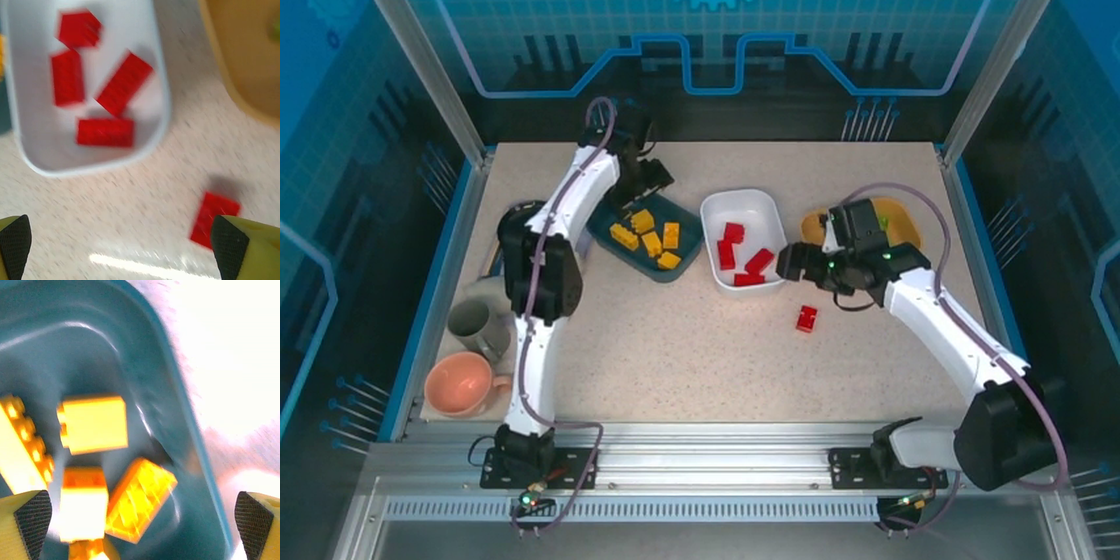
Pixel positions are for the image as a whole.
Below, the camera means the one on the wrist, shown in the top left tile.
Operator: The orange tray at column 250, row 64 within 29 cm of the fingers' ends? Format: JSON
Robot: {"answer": true}
